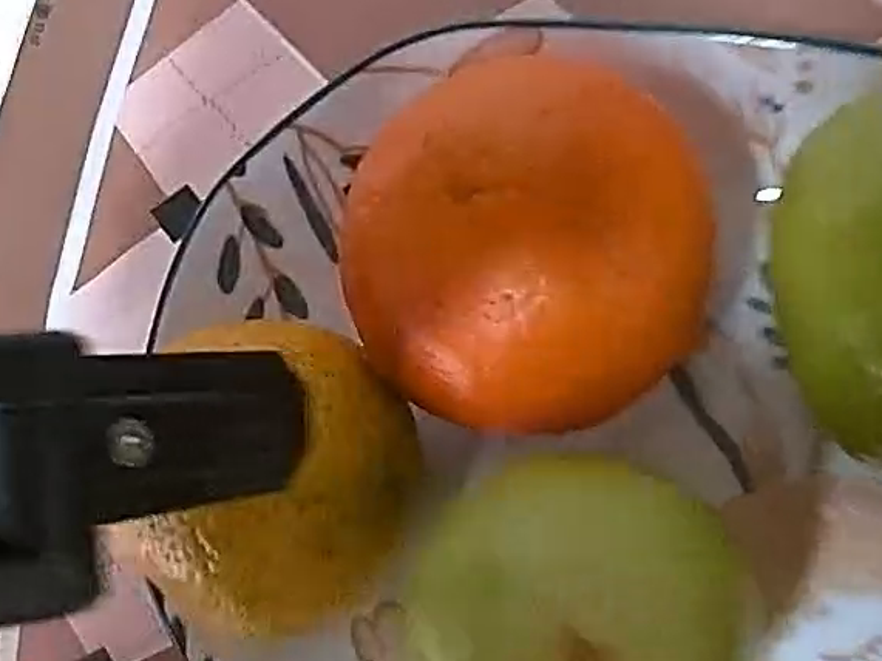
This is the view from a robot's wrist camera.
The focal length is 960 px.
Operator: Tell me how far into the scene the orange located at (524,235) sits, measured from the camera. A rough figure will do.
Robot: 14 cm
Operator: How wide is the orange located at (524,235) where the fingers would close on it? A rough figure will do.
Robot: 6 cm
